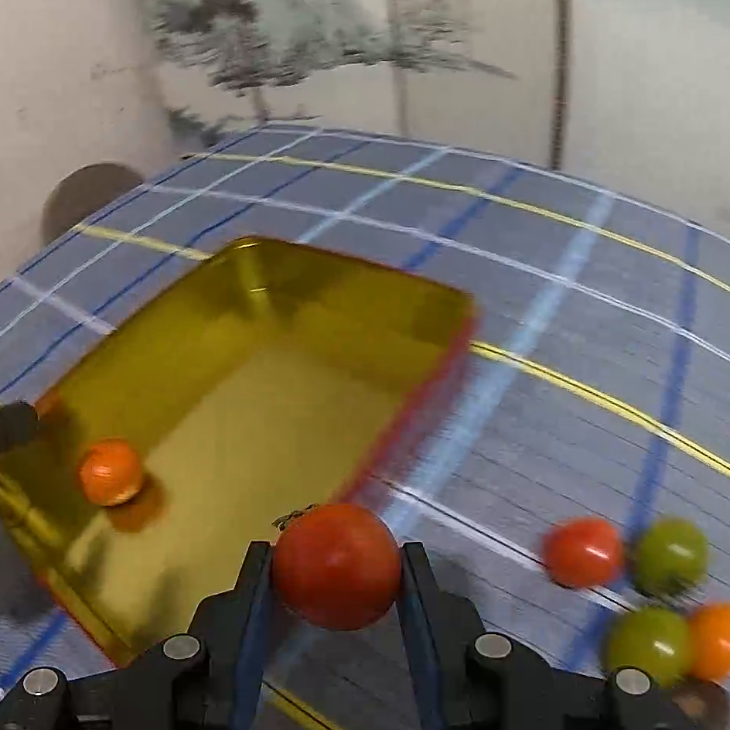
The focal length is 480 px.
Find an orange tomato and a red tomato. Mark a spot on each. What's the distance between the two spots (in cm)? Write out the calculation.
Orange tomato: pixel (112, 476), depth ≈ 21.8 cm
Red tomato: pixel (336, 571), depth ≈ 10.2 cm
Difference in the image plane ≈ 11.1 cm
Depth difference = 21.8 - 10.2 = 11.6 cm
Straight-line distance = √(difference in the image plane² + depth difference²) = √(11.1² + 11.6²) = 16.1 cm
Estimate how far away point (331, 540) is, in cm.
10.6
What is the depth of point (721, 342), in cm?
25.8
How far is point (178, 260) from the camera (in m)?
0.39
